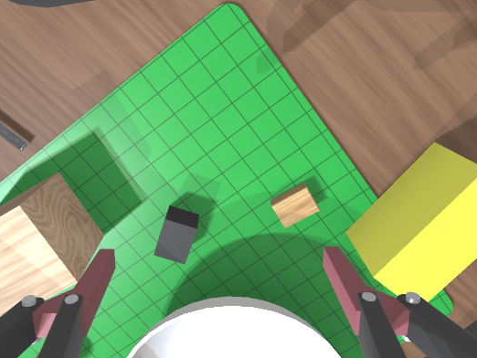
Approach-axis distance from fingertips to the block at pixel 176,235, please. Give it in millimetres. Digits only.
Answer:
111
Would the tool's pointing direction hit within 27 mm of the block at pixel 176,235? Write 1 for yes and 0 for no.
Answer:
0
Along the direction of approach, how far does the cube at pixel 27,245 lie ahead of the tips? Give it in millimetres. Digits only.
Answer:
73
Does the cube at pixel 27,245 appear on the left or right relative to the tool tip?
Answer:
left
